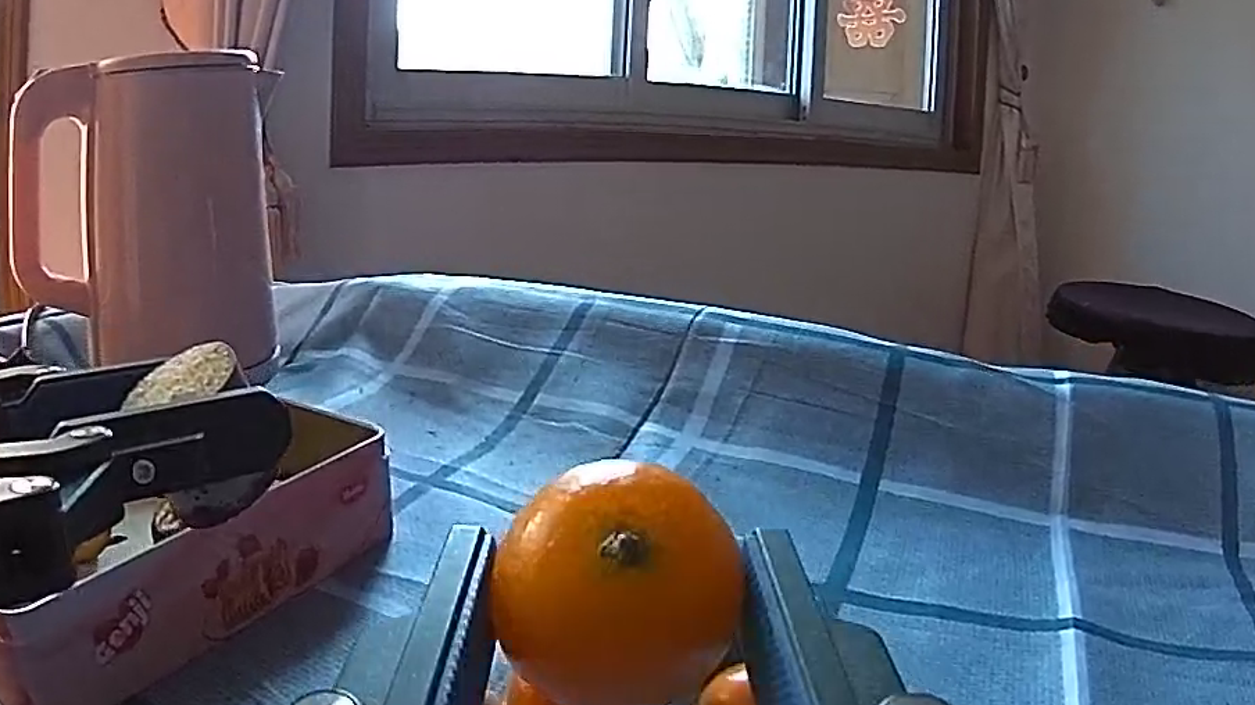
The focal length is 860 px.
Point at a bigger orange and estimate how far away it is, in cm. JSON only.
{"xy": [619, 566], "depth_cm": 9.9}
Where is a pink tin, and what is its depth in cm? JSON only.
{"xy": [72, 655], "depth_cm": 21.7}
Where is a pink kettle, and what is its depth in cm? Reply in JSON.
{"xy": [172, 122], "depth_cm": 47.9}
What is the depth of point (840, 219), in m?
2.00
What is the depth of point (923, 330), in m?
2.31
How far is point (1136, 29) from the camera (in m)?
2.06
